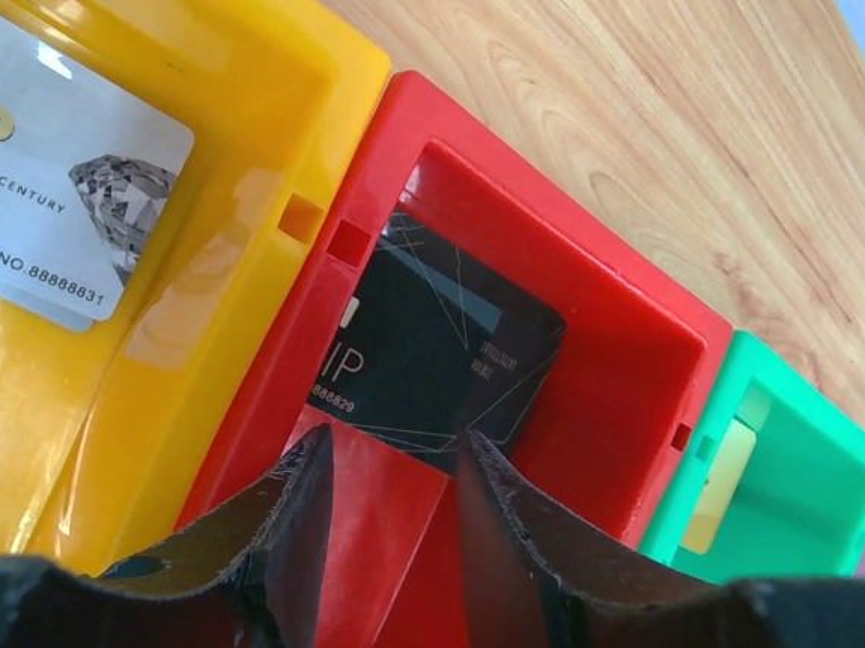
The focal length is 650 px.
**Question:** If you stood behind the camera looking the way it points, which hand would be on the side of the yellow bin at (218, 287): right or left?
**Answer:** left

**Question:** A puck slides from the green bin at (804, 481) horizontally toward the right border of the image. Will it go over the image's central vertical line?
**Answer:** no

